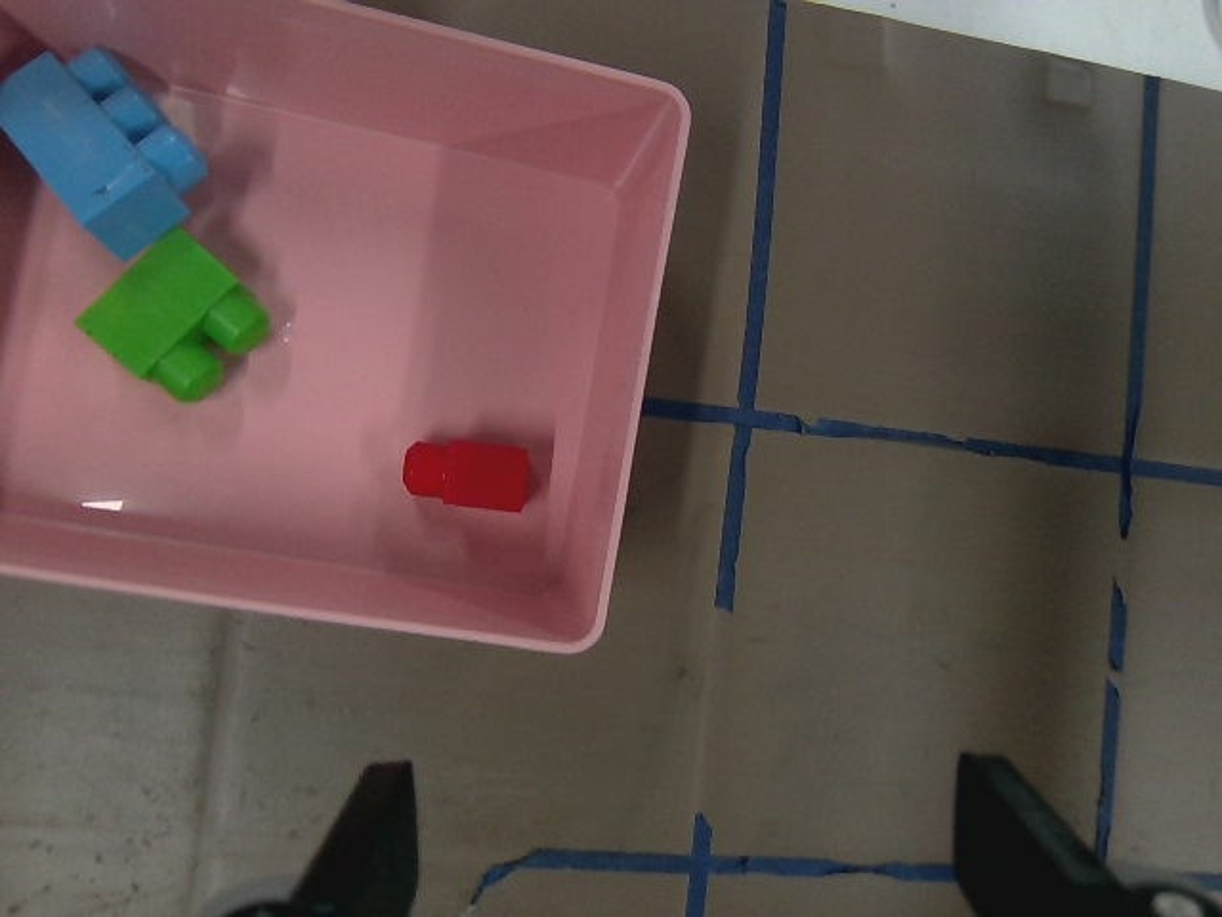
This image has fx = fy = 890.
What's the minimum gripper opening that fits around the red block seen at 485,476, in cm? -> Best guess: 3.1 centimeters.
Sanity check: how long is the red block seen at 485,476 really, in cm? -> Roughly 6.2 centimeters at its longest.
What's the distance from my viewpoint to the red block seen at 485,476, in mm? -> That's 433 millimeters.
